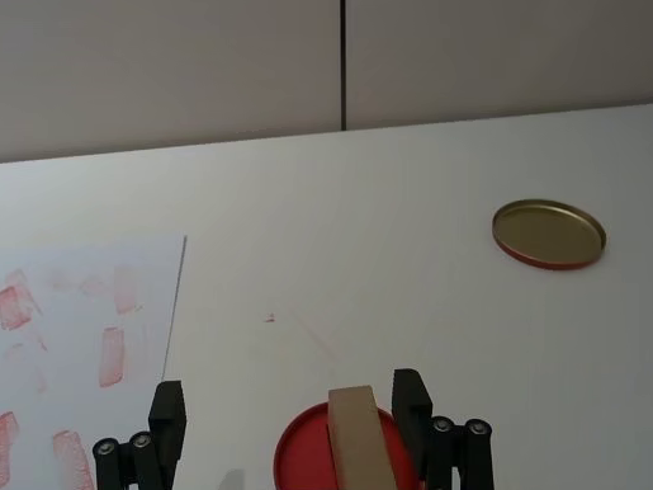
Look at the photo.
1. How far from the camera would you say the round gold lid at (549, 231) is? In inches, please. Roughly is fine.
Its depth is about 13 inches.
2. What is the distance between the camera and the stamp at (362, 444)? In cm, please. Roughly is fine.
It's roughly 19 centimeters from the lens.
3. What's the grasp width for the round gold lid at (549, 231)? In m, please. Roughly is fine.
I'd estimate 0.07 meters.
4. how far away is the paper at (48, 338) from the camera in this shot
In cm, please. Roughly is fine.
It's about 30 centimeters away.
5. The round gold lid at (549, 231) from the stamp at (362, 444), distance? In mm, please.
Just about 219 millimeters.
